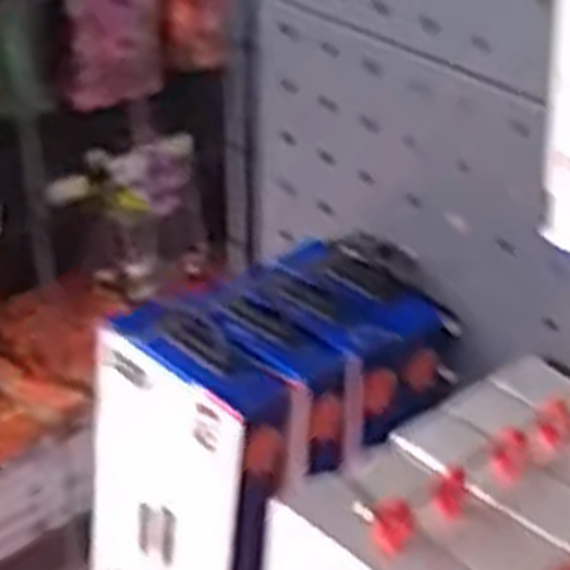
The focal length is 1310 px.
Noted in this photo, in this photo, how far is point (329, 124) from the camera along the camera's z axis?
558 mm

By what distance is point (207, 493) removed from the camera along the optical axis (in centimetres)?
50.2

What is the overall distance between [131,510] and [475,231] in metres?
0.177

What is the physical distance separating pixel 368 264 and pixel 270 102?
91 mm

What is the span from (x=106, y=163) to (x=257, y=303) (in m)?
1.706

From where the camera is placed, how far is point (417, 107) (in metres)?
0.507

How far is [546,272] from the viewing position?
0.493 metres

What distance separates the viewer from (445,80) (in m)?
0.489

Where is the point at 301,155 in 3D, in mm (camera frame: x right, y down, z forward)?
(7, -57, 580)

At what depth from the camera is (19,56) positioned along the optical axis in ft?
6.643

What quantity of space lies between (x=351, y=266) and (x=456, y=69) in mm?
98

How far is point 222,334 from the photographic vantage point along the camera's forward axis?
0.498 meters

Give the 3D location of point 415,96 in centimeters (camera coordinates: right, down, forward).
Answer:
(5.1, -7.3, 50.5)

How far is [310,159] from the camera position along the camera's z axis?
1.886 feet

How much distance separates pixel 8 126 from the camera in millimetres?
2110

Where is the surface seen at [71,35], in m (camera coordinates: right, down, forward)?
(-0.328, -0.384, 2.054)
